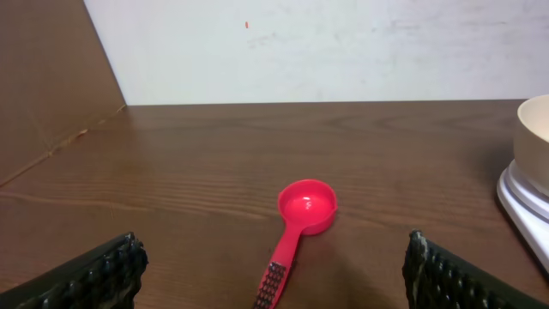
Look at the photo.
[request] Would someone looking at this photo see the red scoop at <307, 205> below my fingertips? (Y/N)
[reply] N.
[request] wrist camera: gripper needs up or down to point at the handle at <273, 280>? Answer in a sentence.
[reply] For the jaws to point directly at the handle at <273, 280>, the camera frame direction is down.
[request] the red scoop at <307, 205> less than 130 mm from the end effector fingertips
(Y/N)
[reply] N.
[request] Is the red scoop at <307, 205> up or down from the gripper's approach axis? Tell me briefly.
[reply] It's down in the gripper's frame.
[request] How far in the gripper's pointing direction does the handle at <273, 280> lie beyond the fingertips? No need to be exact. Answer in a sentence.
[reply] The along-axis distance from the fingertips to the handle at <273, 280> works out to 102 mm.
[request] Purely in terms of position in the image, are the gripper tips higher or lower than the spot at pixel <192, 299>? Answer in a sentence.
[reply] In the image, the gripper tips appear higher than the spot at pixel <192, 299>.
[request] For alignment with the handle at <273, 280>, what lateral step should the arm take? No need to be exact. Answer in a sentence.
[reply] For the fingers to line up with the handle at <273, 280>, the hand should shift 3 mm to the left.
